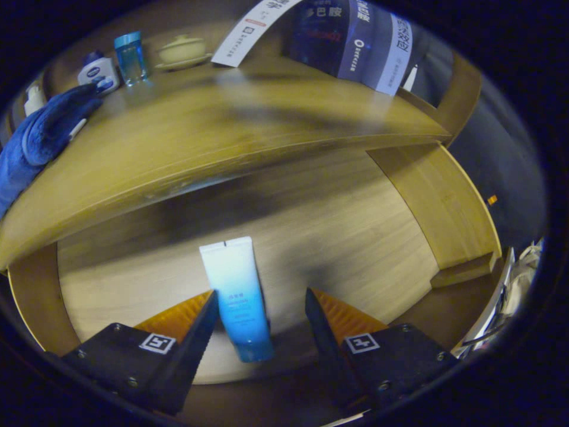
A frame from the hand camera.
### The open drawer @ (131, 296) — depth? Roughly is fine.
13 centimetres

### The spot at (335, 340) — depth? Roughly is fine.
7 centimetres

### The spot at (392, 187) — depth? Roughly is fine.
24 centimetres

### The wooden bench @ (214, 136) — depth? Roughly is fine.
9 centimetres

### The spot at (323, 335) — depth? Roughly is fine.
8 centimetres

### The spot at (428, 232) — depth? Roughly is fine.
20 centimetres

